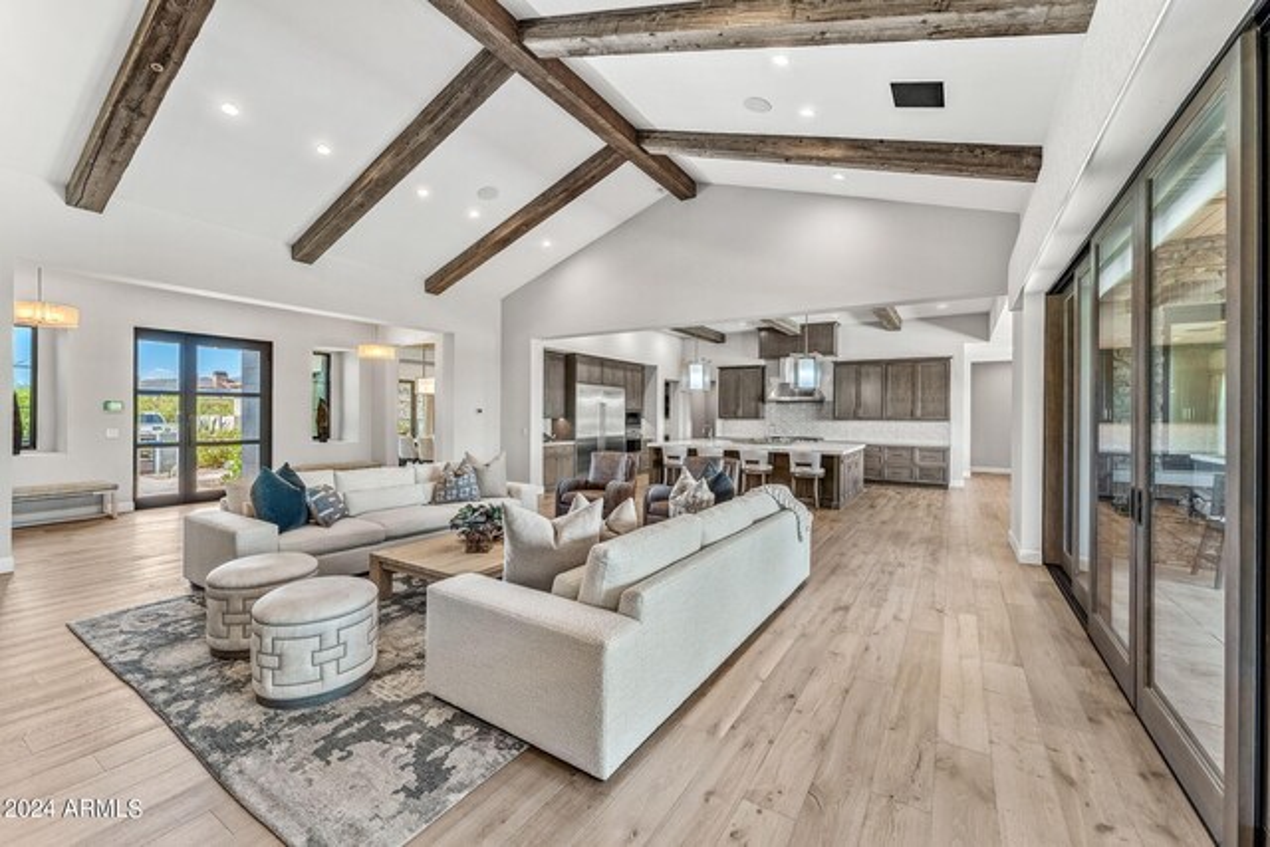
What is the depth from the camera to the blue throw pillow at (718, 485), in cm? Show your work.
Edge pixels: (711, 461), (729, 500)
Real size across the line of sight ≈ 38.5 cm
Size in the image = √((729 − 711)² + (500 − 461)²) = 43 px
Focal length ≈ 550 px
Depth = focal length × real size / size in the image = 550 × 38.5 / 43 = 492.4 cm
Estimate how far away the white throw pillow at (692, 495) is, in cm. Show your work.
Edge pixels: (670, 513), (714, 494)
Real size across the line of sight ≈ 36.9 cm
Size in the image = √((714 − 670)² + (513 − 494)²) = 48 px
Depth = focal length × real size / size in the image = 550 × 36.9 / 48 = 422.8 cm
